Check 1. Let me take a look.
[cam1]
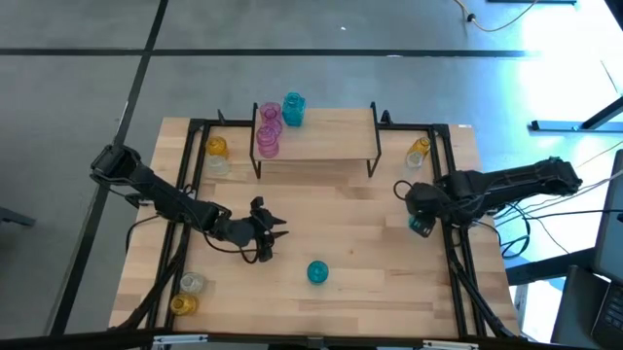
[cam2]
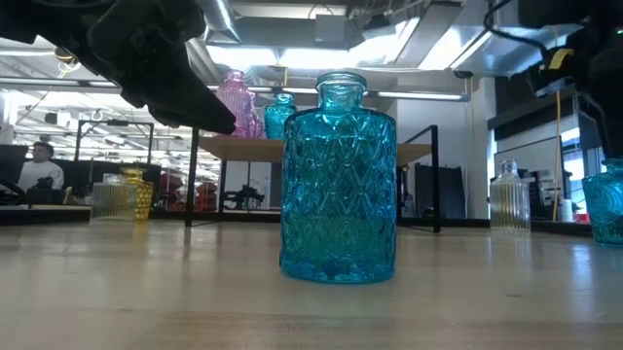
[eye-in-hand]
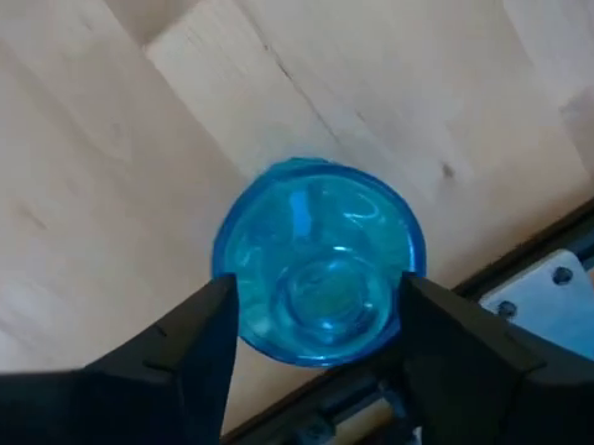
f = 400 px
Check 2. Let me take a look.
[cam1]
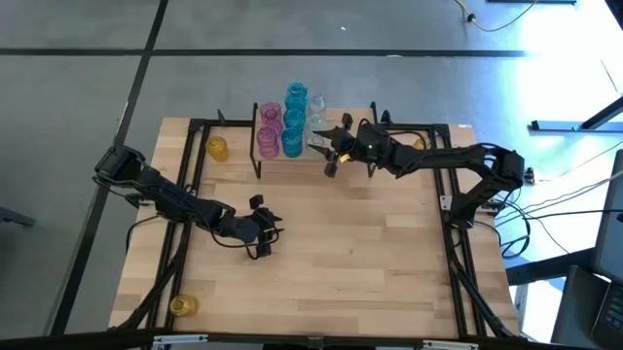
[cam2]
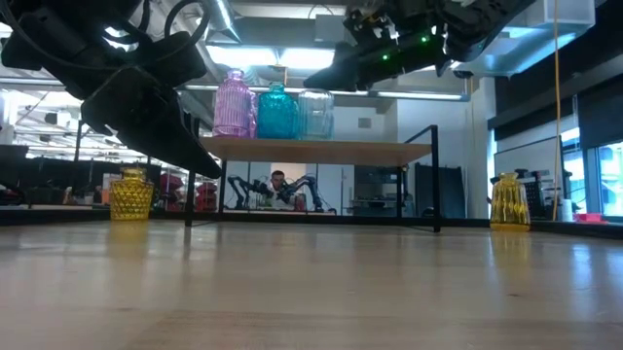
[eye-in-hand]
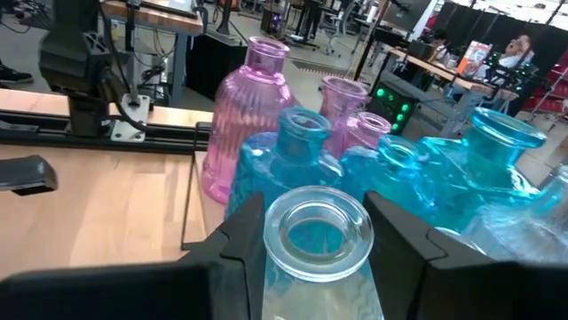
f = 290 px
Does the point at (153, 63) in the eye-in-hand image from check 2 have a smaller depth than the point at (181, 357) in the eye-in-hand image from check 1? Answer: nope
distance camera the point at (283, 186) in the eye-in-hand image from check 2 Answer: 5.9 in
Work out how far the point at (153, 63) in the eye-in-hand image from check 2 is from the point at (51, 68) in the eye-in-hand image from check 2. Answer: 105.0 in
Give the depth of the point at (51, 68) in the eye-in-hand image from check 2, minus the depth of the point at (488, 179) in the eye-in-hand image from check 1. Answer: 7.4 in
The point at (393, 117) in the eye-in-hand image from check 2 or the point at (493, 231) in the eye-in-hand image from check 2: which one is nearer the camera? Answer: the point at (493, 231) in the eye-in-hand image from check 2
